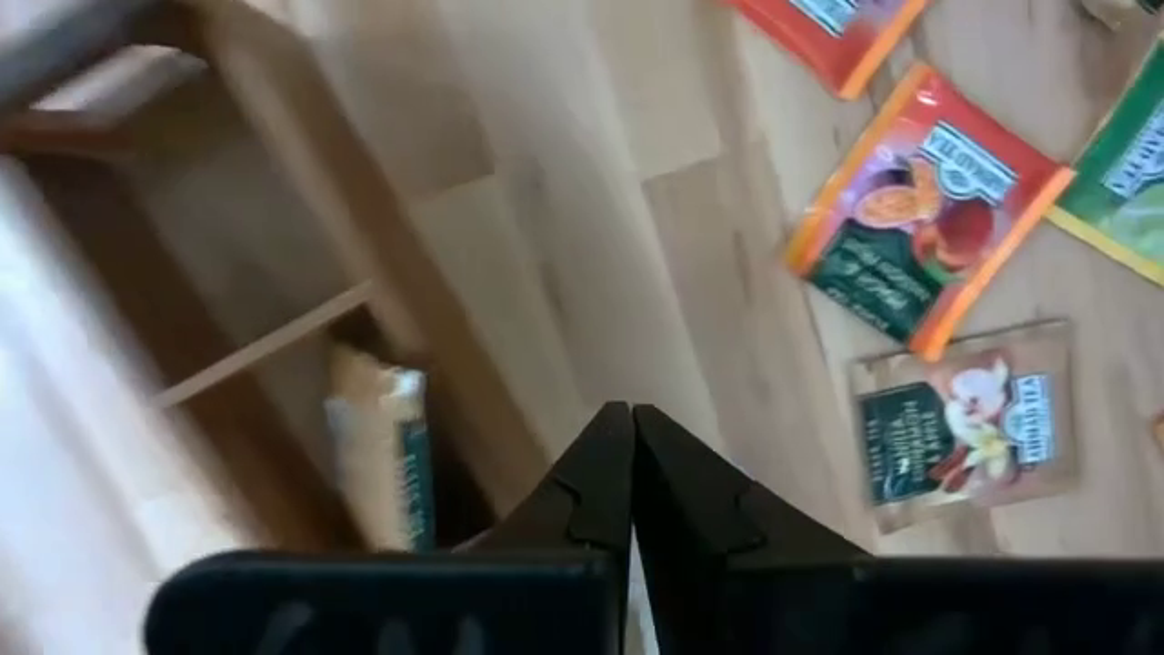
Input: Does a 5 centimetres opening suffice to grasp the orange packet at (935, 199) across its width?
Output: No
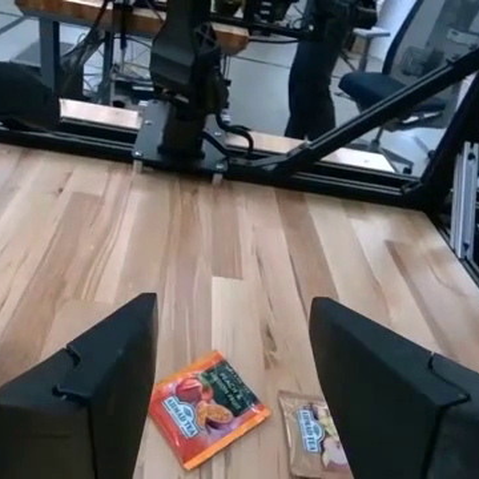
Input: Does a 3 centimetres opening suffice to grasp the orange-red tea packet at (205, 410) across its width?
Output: No
